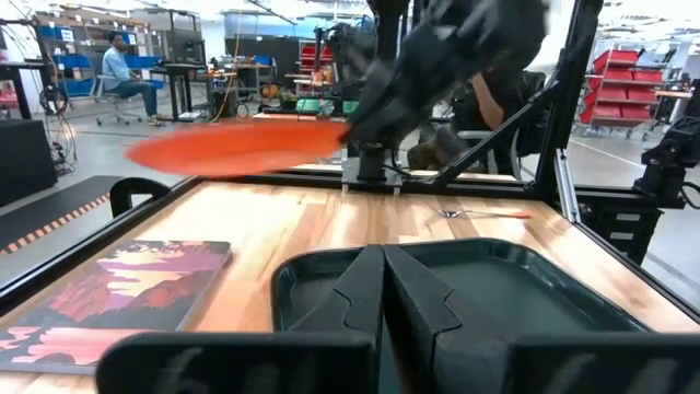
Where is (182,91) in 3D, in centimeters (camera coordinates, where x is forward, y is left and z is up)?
(502.5, 243.3, 154.5)

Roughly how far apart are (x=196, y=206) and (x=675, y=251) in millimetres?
3044

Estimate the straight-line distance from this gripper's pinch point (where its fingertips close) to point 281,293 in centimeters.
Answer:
30.0

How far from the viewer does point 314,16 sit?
4663mm

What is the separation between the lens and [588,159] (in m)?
3.91

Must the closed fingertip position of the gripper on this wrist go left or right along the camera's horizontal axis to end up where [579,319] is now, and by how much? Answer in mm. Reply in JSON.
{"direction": "right", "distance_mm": 239}

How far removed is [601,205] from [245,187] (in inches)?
29.33

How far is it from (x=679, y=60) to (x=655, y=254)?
3.73 meters

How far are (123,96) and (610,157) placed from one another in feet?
20.55

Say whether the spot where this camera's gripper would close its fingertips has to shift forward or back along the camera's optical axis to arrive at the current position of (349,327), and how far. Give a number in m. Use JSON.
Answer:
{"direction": "back", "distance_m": 0.050}

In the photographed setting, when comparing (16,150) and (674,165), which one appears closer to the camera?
(674,165)

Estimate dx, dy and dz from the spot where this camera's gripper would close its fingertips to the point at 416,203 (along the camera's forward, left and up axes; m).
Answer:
(0.595, -0.116, 0.012)

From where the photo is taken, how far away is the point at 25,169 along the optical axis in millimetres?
2679

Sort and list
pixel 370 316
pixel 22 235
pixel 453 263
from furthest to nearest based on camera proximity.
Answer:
pixel 22 235 > pixel 453 263 > pixel 370 316

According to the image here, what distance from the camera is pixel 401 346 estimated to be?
0.08m

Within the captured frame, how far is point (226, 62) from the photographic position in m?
4.91

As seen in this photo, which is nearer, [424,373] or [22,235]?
[424,373]

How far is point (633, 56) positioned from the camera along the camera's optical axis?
463.2cm

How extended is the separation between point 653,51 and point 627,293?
19.160 feet

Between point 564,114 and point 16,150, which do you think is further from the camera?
point 16,150

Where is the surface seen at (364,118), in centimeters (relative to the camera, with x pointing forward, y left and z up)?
(38.0, -1.3, 8.7)

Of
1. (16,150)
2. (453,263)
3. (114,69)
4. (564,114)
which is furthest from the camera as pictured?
(114,69)

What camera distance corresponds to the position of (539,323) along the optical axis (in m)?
0.38

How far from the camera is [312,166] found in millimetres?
843

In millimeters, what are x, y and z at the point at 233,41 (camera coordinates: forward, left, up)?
(4839, 1636, 2179)

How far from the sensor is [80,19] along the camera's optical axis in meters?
4.39

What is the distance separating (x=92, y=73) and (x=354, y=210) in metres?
5.38
